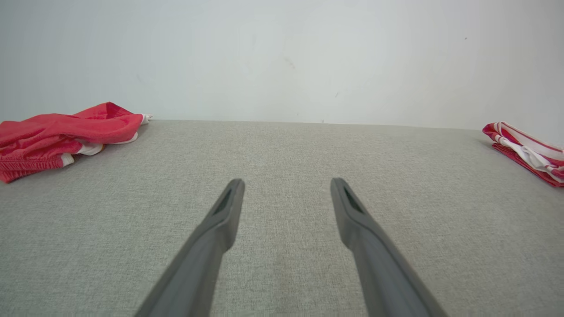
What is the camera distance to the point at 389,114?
0.771 meters

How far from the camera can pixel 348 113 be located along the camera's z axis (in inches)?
29.57

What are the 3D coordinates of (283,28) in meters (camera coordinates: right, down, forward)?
(0.008, -0.338, 0.590)

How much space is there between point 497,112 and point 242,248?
1115 mm

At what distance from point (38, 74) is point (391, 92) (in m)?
1.075

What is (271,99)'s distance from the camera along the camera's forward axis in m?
0.694

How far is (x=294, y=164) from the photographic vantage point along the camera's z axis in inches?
11.51

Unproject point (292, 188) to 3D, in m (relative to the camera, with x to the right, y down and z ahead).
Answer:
(0.014, 0.042, 0.249)

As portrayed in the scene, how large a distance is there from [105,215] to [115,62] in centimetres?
57.4

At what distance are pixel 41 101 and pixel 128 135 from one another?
0.609 meters

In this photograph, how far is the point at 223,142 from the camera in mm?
338

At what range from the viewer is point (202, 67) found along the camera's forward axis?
621mm

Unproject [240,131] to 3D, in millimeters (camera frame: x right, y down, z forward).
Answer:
(-70, -37, 385)

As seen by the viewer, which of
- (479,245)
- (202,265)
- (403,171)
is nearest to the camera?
(202,265)

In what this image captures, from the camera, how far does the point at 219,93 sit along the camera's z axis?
26.20 inches

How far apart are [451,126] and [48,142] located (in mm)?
1105

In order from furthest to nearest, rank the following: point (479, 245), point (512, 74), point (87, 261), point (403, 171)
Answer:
point (512, 74) → point (403, 171) → point (479, 245) → point (87, 261)

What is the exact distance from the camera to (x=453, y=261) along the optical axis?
0.191 metres

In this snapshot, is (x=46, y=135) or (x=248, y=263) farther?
(x=46, y=135)

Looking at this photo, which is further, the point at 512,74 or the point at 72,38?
the point at 512,74

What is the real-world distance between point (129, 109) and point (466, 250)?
0.828m

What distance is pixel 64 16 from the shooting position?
51.9 cm

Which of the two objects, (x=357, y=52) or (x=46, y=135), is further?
(x=357, y=52)
